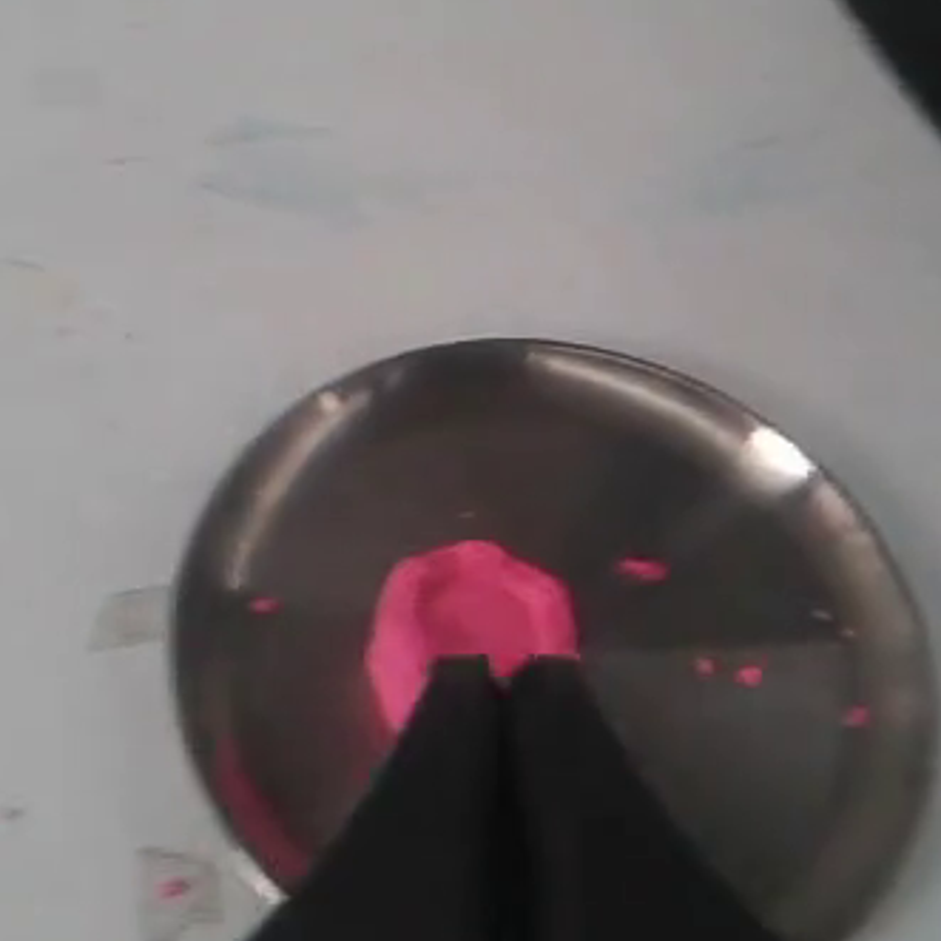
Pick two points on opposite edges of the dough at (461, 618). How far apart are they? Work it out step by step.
True span ≈ 6.8 cm
Endpoints: (365, 661), (558, 577)
Apparent span = √((558 − 365)² + (661 − 577)²) = 210 px
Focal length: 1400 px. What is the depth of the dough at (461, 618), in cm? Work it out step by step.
Depth = focal length × true span / apparent span = 1400 × 6.8 / 210 = 45.3 cm
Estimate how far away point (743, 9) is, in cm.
77.9
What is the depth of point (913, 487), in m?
0.550
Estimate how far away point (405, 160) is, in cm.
63.8
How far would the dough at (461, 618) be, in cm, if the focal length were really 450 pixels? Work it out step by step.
Depth = focal length × true span / apparent span = 450 × 6.8 / 210 = 14.6 cm
